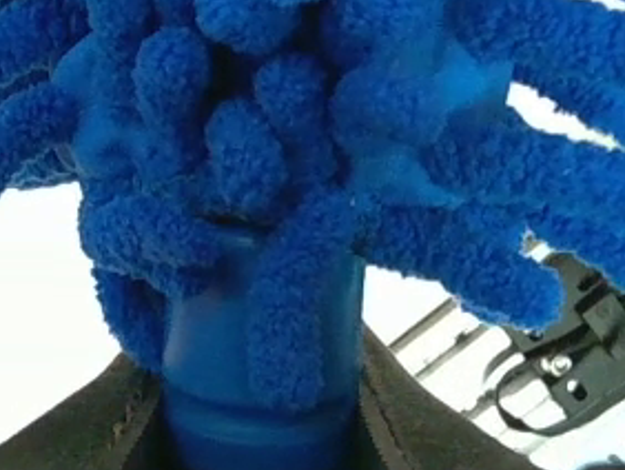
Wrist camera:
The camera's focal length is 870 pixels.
Query: So how far away from us is the surface at (x=136, y=76) in this picture, in mm? A rough figure will do.
Result: Around 86 millimeters.
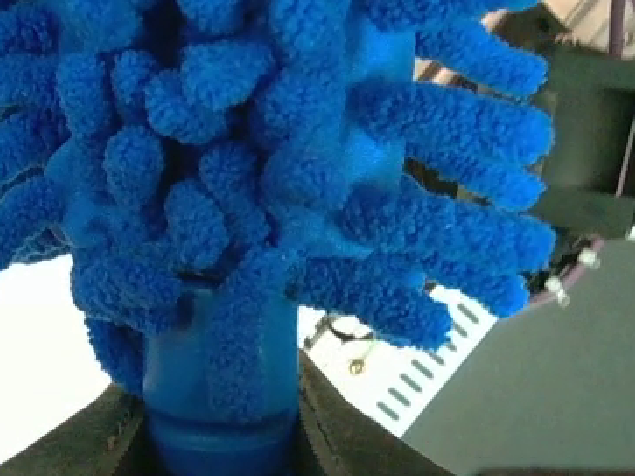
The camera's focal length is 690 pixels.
Query: So how far away from us is the surface at (x=233, y=212) in this picture, in mm? A rough figure will do.
Result: Around 90 millimeters.
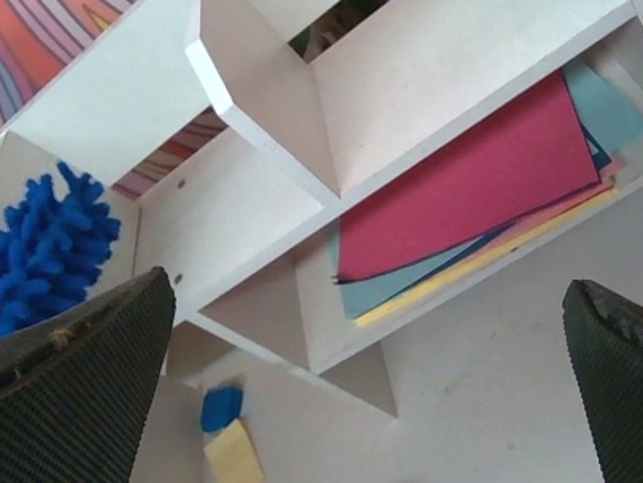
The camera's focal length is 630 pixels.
Query: So how far away from us is the surface at (x=67, y=399) in this picture, in mm? A rough figure will do.
Result: Around 105 millimeters.
